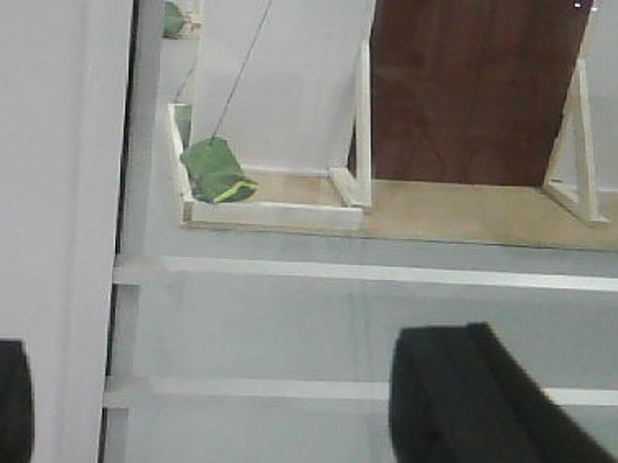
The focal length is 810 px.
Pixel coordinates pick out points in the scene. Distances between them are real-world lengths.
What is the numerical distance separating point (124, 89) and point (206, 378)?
152mm

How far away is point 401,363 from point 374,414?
327 millimetres

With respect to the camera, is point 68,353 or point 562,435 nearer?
point 562,435

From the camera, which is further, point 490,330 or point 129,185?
point 129,185

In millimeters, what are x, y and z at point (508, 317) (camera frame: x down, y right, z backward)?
(41, 97, -419)

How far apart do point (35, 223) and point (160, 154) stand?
0.063 meters

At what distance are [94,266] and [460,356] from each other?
26.9 centimetres

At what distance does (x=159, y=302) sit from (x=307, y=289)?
0.234 ft

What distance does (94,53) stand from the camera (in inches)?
12.48

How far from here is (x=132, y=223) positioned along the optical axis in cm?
36.5

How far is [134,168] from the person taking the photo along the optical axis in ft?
1.177

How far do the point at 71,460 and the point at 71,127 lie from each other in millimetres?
167

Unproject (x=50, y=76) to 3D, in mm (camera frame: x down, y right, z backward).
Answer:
(-62, -104, -317)

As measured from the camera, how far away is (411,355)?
0.107 meters

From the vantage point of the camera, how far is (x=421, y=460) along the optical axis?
0.102 m

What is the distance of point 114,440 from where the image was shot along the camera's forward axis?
39.8cm

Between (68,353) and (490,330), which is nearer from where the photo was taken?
(490,330)

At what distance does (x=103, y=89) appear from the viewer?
0.324m

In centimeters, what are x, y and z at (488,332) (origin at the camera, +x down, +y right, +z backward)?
(1.3, 2.4, -11.4)

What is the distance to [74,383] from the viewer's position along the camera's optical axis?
0.375 meters

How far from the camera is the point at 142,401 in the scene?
393 mm
